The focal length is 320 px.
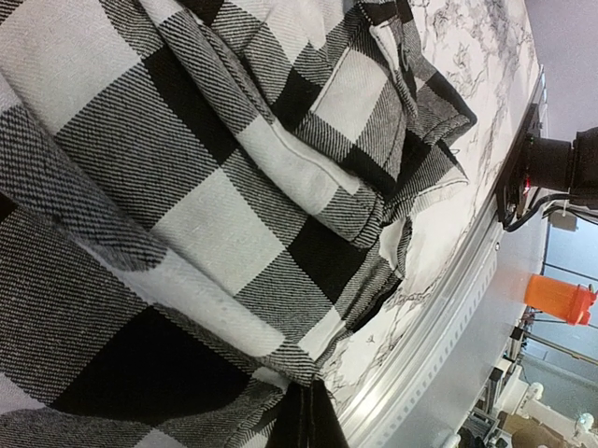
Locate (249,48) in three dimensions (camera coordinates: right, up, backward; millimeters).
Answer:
(-17, 55, -84)

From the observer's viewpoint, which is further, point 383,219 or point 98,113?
point 383,219

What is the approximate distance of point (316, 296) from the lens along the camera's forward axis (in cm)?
12.7

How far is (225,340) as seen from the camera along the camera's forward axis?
3.66 inches

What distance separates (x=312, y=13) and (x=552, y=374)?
517.0 cm

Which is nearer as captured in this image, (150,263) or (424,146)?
(150,263)

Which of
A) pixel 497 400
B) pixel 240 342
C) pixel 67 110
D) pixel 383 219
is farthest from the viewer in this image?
pixel 497 400

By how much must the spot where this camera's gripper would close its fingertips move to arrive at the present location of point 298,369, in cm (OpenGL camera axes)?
(-0.3, 0.8, -0.2)

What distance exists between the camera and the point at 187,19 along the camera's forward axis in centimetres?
6.9

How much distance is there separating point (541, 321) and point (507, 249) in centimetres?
408.3

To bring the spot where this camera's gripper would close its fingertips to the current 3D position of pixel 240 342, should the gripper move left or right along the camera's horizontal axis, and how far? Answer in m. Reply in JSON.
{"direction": "left", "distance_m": 0.021}

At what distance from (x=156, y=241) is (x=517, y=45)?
404mm

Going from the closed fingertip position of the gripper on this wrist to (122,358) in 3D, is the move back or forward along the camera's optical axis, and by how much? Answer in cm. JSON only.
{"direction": "back", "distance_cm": 1.7}

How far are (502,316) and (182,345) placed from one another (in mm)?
513

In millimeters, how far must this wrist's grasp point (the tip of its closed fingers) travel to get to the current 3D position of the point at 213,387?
32

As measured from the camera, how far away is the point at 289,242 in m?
0.112

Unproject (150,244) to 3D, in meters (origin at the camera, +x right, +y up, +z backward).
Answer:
(-0.041, -0.004, -0.076)

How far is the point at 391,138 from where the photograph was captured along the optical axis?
0.110m

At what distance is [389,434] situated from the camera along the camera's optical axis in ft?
0.851

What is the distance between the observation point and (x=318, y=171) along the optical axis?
0.328 feet

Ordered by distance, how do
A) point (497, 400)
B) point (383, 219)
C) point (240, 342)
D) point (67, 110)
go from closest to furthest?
1. point (67, 110)
2. point (240, 342)
3. point (383, 219)
4. point (497, 400)

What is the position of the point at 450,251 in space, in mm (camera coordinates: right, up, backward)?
(114, -17, -228)

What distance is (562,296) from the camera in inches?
20.26

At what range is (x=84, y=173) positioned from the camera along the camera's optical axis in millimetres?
66

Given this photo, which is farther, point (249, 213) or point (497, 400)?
point (497, 400)

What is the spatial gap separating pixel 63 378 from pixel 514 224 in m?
0.388

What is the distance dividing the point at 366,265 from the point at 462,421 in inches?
23.74
